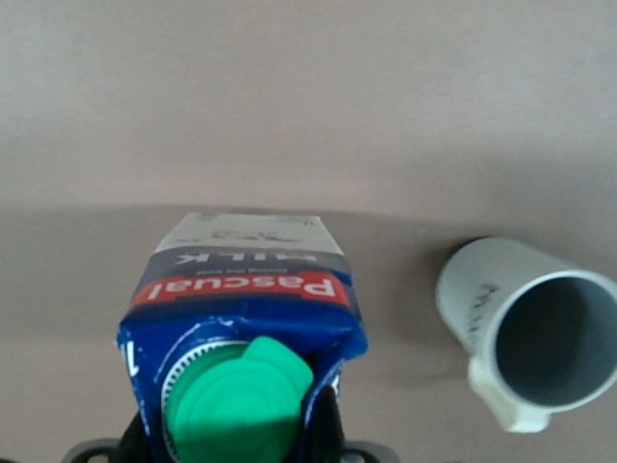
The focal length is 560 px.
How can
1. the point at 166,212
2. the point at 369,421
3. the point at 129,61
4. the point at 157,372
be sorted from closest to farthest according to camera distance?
the point at 157,372 → the point at 129,61 → the point at 166,212 → the point at 369,421

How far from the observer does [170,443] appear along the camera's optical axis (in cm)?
12.3

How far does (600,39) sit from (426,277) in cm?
19.3

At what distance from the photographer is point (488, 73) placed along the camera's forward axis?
37.4 cm

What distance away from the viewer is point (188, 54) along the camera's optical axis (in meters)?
0.353

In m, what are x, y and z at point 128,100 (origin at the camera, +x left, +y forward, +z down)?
(0.116, 0.356, -0.084)

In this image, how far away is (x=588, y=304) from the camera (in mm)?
347

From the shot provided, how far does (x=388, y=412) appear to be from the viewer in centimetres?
42.1

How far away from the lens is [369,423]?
422 millimetres

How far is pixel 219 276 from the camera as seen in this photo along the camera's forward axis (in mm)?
147

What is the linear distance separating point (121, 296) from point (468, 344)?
230 millimetres

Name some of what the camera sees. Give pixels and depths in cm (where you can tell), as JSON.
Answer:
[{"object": "milk", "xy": [243, 306], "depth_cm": 13.0}, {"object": "green cap", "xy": [237, 411], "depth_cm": 12.1}, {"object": "cup", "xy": [540, 333]}]

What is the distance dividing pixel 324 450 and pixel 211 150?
10.67 inches

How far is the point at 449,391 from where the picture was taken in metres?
0.422

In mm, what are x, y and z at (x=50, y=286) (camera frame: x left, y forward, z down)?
(178, 377, 38)

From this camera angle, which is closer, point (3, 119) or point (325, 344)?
point (325, 344)

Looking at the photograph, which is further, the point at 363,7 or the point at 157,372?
the point at 363,7

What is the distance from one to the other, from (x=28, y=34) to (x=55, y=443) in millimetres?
287
